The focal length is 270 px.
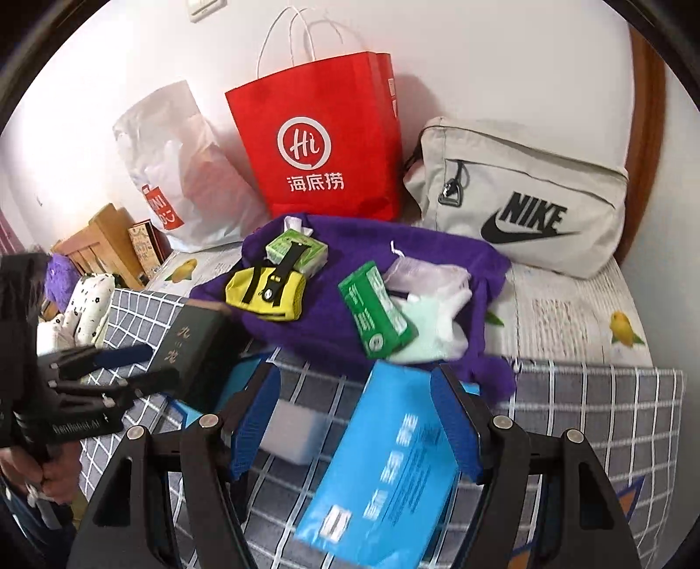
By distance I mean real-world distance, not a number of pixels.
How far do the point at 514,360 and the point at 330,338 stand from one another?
19.9 centimetres

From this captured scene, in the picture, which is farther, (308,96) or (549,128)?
(549,128)

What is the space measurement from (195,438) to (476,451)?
0.275 ft

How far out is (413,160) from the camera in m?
0.393

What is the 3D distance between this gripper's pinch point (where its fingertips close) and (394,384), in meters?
0.076

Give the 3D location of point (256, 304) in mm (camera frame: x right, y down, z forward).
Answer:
(-125, 9, 324)

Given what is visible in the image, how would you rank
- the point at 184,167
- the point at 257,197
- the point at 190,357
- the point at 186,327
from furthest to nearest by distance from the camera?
the point at 257,197 > the point at 184,167 > the point at 186,327 > the point at 190,357

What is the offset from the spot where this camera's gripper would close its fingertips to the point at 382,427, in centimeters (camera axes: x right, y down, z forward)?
(1.8, 5.5, 4.4)

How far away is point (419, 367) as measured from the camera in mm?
234

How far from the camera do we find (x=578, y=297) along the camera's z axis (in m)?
0.273

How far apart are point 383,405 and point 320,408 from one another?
88 mm

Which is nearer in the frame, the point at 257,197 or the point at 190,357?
the point at 190,357

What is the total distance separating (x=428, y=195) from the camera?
353 mm

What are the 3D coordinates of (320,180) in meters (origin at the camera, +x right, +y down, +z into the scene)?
(-0.053, -0.175, 0.375)

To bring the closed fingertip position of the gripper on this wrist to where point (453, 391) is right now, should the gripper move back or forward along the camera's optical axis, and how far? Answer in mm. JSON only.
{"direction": "back", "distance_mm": 37}

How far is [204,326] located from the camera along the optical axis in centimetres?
26.0

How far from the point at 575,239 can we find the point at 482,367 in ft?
0.762

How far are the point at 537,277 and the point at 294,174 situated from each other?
386 millimetres

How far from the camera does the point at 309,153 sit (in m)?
0.342

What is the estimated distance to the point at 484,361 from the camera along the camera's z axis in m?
0.214

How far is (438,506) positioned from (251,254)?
15.01 inches

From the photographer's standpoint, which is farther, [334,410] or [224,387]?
[224,387]

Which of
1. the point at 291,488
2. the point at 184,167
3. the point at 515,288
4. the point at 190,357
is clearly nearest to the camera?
the point at 291,488

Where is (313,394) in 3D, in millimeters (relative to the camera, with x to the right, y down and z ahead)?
(-42, 98, 257)

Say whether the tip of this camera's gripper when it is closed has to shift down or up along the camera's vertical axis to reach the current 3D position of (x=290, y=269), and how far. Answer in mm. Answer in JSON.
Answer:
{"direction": "up", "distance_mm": 72}

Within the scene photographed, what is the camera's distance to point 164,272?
0.462 m

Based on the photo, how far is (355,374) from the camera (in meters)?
0.252
